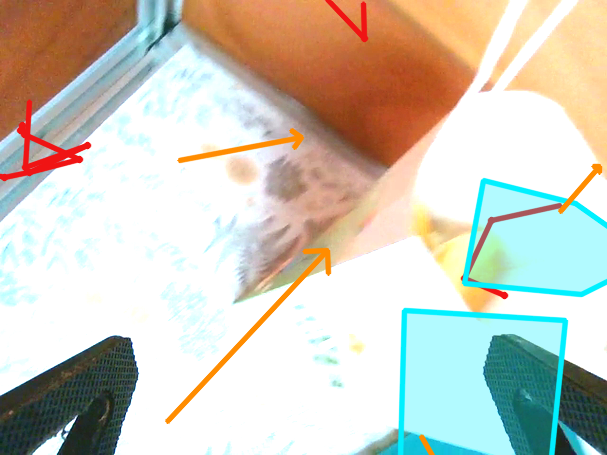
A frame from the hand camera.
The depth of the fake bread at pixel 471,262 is 335 millimeters.
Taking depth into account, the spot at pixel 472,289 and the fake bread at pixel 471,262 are 24 millimeters apart.
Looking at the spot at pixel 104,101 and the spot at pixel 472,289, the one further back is the spot at pixel 104,101.
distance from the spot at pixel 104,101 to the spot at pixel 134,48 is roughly 108 millimeters
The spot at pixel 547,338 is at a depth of 249 millimeters.
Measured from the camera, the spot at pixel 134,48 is 472 millimeters away.
